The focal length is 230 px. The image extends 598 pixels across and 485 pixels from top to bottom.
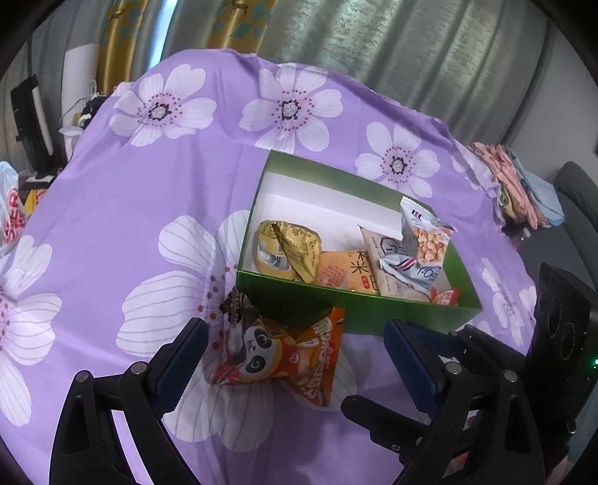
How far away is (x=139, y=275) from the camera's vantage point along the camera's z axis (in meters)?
0.181

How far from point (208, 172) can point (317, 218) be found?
178 millimetres

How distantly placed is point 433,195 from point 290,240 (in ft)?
1.705

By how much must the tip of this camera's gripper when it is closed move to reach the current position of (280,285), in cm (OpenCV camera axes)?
(-1.1, -1.4, 2.3)

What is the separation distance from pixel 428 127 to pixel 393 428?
629 mm

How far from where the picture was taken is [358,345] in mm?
212

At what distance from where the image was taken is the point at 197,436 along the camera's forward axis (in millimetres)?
115

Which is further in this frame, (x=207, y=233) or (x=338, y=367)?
(x=207, y=233)

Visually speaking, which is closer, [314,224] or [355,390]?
[355,390]

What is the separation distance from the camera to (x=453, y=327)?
0.227 metres

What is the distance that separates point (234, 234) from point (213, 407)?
0.601ft

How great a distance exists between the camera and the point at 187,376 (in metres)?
0.081

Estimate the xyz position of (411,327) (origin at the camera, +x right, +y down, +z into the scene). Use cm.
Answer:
(9.2, 5.8, 16.3)

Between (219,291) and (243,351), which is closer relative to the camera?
(243,351)

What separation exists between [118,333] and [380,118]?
0.624m

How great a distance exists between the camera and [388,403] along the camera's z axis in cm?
17.4

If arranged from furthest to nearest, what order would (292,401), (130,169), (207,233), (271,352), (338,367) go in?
(130,169)
(207,233)
(338,367)
(292,401)
(271,352)

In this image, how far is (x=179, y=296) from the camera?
0.594 ft

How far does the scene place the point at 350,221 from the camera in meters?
0.348

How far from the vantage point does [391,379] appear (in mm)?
192

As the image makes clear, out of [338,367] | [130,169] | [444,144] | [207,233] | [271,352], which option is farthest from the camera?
[444,144]

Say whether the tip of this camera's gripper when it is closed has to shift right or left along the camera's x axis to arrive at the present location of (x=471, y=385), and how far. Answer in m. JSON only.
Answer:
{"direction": "right", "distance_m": 0.060}

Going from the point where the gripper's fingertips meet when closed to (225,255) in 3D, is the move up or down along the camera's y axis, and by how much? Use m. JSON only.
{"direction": "up", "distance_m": 0.034}

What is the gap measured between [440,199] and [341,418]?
58.8cm

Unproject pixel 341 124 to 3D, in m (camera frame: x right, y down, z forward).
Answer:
(0.103, -0.300, 0.462)

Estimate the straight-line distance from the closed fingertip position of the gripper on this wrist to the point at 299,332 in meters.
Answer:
0.040

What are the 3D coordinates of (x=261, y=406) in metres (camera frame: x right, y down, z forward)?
(-0.027, 0.117, 0.149)
